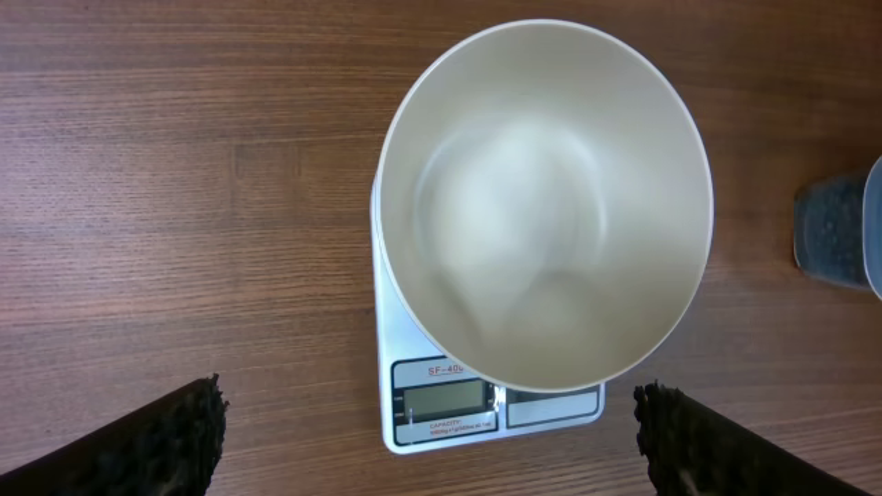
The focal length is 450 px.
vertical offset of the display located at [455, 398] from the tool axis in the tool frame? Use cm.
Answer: Down: 13.3 centimeters.
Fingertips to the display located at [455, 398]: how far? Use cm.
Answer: 19.2 centimeters.
